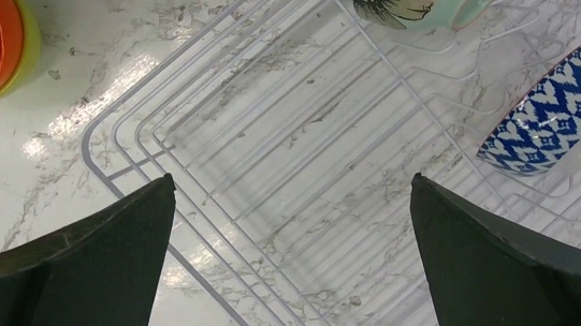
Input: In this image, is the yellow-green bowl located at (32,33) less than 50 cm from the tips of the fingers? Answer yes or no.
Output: yes
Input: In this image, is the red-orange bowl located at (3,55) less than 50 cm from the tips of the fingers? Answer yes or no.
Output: yes
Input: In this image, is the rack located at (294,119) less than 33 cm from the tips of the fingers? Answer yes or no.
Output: yes
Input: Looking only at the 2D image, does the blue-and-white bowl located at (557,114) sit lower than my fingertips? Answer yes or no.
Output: no
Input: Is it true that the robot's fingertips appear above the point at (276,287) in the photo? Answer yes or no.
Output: yes
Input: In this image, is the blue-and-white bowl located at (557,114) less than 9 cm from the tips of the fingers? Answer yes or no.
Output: no
